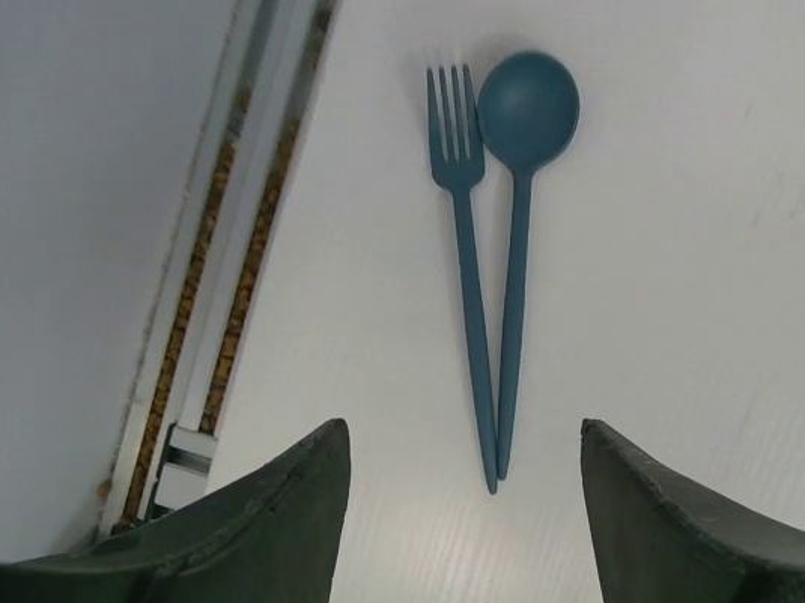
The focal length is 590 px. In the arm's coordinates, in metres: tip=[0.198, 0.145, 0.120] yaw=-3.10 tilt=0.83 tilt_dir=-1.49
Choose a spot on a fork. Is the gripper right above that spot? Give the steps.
Fork: pixel (456, 151)
Where the gripper would land: (476, 393)
Offset right in the image ≈ -0.008 m
Offset up in the image ≈ 0.102 m
Image right, in the arm's axes = (cos(yaw), sin(yaw)) = (cos(-3.10), sin(-3.10)) = (-0.999, -0.042)
Image up, in the arm's axes = (-sin(yaw), cos(yaw)) = (0.042, -0.999)
Move = offset right × image right + offset up × image up = -0.008 × (-0.999, -0.042) + 0.102 × (0.042, -0.999) = (0.012, -0.102) m
Goal = tip + move = (0.198, 0.145) + (0.012, -0.102) = (0.210, 0.043) m
Length of the move = √(0.012² + (-0.102)²) = 0.103 m
Lined up (within 0.02 m)? 0.103 ≥ 0.02, so no
